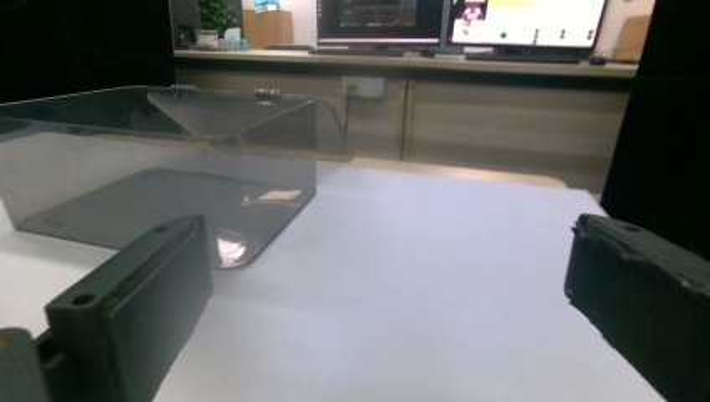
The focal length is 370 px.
(1) Range to the box @ (x=158, y=158)? Tell me briefly.
Solution: 23.4 centimetres, roughly.
(2) Given point (x=556, y=113) and point (x=335, y=302), return the one closer to the camera. Tell me briefly.
Solution: Going with point (x=335, y=302).
(3) Depth to point (x=672, y=22), please. Tell me briefly.
Solution: About 92.4 centimetres.
(4) What depth would a depth sensor at the camera report for point (x=238, y=290)? Tell me briefly.
Solution: Estimated at 24.0 centimetres.
(5) Please report the distance between the lens and point (x=344, y=94). Tell me briefly.
Solution: Depth: 150.6 centimetres.
(6) How far does point (x=196, y=332) lie from the point of view of this shot? Tell me briefly.
Solution: Around 20.7 centimetres.
(7) Point (x=181, y=57) — depth? Tell me briefly.
Solution: Looks like 126.1 centimetres.
(8) Now find how far the box @ (x=158, y=158) is from point (x=181, y=57). Tell me briefly.
Solution: roughly 122.5 centimetres
